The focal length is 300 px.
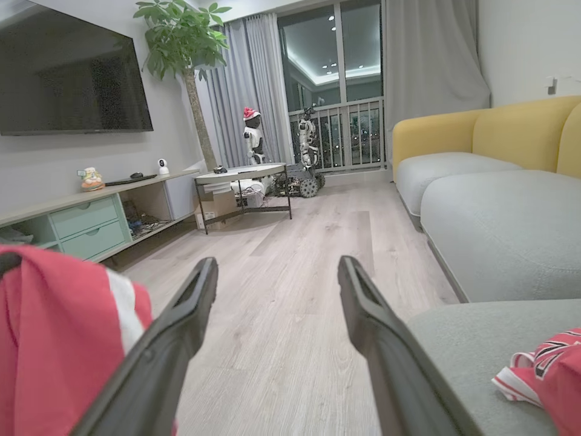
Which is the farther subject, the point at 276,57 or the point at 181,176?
the point at 276,57

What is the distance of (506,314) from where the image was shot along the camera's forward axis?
0.459m

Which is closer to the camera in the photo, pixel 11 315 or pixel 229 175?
pixel 11 315

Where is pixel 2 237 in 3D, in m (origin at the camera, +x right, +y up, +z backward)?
(-1.336, -0.092, -1.314)

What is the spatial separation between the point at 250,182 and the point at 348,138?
1.476 metres

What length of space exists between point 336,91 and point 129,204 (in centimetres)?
286.8

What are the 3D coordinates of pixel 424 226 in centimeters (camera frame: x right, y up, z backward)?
(69.9, -4.4, -161.5)

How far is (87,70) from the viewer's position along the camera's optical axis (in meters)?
1.958

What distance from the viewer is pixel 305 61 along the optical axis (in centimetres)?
390.1

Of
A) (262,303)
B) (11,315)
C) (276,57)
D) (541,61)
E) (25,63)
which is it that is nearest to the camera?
(11,315)

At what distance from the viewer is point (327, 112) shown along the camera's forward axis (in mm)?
3969

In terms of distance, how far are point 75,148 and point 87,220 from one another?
65.3 cm

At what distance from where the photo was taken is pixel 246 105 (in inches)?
147.80

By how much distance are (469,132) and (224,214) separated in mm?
2179

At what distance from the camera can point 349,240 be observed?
1.902 metres

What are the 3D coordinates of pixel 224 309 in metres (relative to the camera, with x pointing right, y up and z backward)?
(-0.278, -0.388, -1.268)

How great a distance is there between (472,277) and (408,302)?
325mm

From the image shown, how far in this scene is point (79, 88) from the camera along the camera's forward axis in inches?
74.53

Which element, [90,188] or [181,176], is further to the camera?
[181,176]

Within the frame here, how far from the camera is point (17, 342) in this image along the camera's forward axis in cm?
19.8

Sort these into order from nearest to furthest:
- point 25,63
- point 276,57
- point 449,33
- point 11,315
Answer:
point 11,315 < point 25,63 < point 449,33 < point 276,57

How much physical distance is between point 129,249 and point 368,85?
325.2 centimetres

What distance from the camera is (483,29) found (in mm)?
3035
